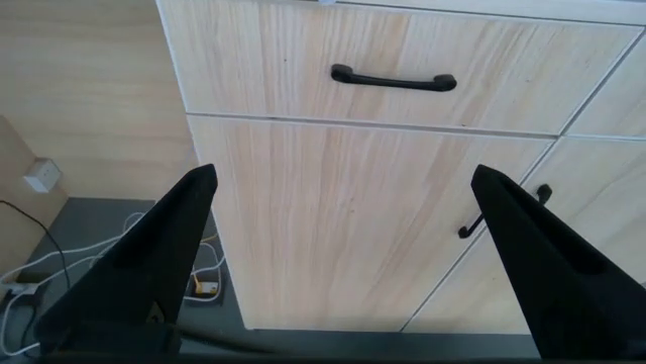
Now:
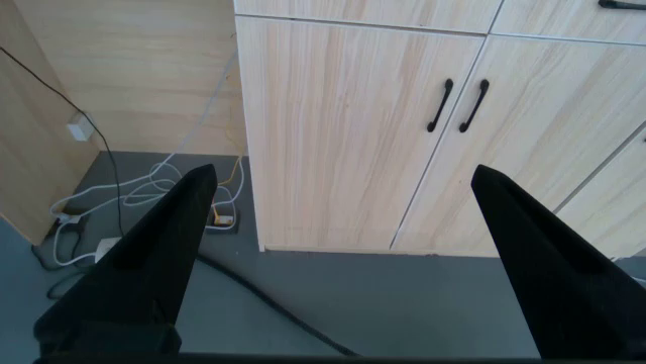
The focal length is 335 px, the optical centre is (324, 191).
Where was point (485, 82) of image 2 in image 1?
[545, 187]
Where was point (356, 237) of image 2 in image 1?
[361, 322]
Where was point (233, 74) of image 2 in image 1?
hidden
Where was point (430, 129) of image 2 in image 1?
[464, 235]
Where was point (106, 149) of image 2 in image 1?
[76, 195]
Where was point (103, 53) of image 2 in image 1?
[61, 97]
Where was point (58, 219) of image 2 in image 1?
[10, 291]
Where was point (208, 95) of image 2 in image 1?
[188, 142]
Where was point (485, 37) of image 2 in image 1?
[555, 139]
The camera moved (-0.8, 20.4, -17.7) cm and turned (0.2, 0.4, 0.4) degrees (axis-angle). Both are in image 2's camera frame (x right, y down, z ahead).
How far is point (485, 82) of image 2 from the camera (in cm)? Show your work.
Match in image 1: (545, 187)
Lens distortion: small
Without the rotation = (545, 187) rotated by (-0.2, -0.4, -0.4) degrees = (542, 187)
Disparity in y = 187 − 82 = 105 px
Pixels from centre = 187 − 191 = -4 px
Depth = (focal length × move down − pixels from centre × move ahead) / disparity = (335 × 20.4 − (-4) × (-17.7)) / 105 = (6834 − 70.8) / 105 = 6763.2 / 105 = 64.4 cm
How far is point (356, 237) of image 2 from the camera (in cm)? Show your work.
Match in image 1: (361, 322)
Lens distortion: small
Without the rotation = (361, 322) rotated by (-0.2, -0.4, -0.4) degrees = (360, 323)
Disparity in y = 323 − 237 = 86 px
Pixels from centre = 323 − 191 = 132 px
Depth = (focal length × move down − pixels from centre × move ahead) / disparity = (335 × 20.4 − 132 × (-17.7)) / 86 = (6834 − (-2336.4)) / 86 = 9170.4 / 86 = 106.6 cm
